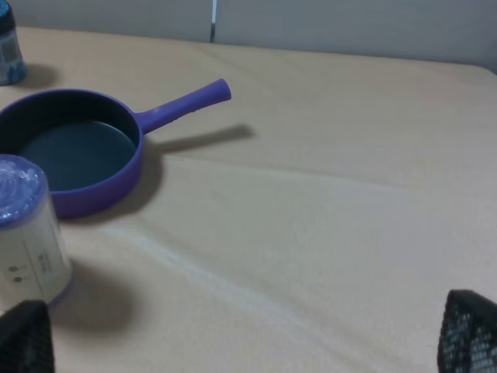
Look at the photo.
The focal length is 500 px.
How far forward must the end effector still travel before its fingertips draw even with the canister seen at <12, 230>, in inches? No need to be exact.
roughly 7 inches
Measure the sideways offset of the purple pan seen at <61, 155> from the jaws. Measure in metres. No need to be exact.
0.17 metres left
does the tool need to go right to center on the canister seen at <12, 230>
no
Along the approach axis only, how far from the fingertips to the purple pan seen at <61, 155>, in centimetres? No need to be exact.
roughly 38 centimetres
